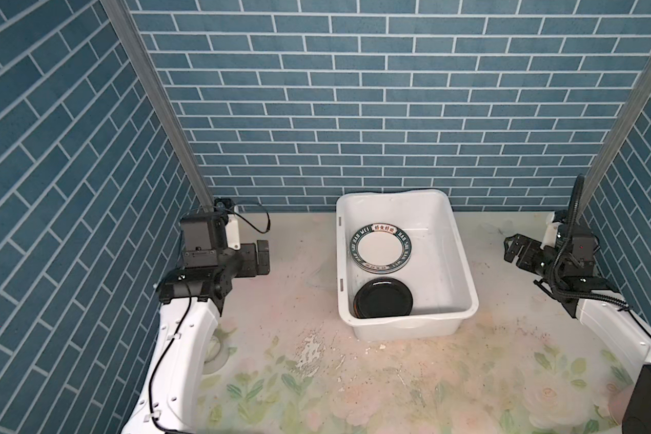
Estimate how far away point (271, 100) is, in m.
0.968
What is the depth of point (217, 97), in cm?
96.2
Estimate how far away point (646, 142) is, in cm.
94.8
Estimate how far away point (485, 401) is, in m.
0.858
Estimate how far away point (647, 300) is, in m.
0.940
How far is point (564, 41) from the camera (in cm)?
86.2
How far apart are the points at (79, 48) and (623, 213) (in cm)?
130.0
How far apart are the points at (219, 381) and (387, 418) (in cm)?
39.8
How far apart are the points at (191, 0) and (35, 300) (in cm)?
65.7
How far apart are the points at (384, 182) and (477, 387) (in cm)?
64.4
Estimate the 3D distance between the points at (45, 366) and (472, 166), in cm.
107.2
